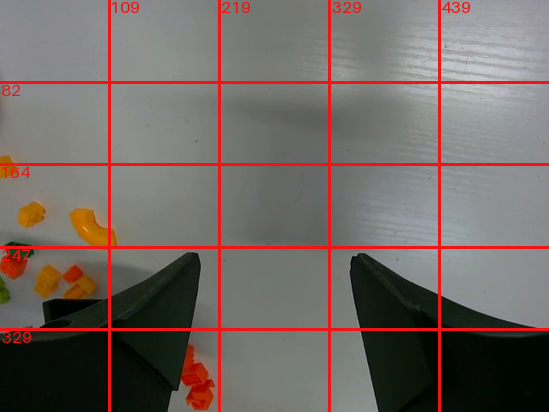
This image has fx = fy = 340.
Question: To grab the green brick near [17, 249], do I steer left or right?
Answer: left

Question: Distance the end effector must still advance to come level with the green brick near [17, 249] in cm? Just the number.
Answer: 9.7

